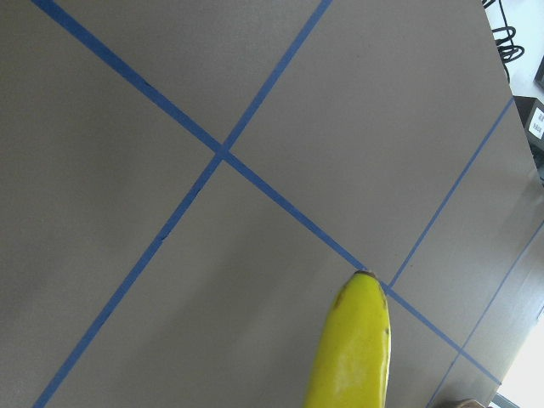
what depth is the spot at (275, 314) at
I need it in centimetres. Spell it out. fifty-one centimetres
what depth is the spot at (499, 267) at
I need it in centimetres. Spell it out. eighty-six centimetres
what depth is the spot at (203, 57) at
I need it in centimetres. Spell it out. thirty-five centimetres
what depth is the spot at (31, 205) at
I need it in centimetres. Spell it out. thirty-one centimetres
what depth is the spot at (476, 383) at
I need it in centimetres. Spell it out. one hundred one centimetres
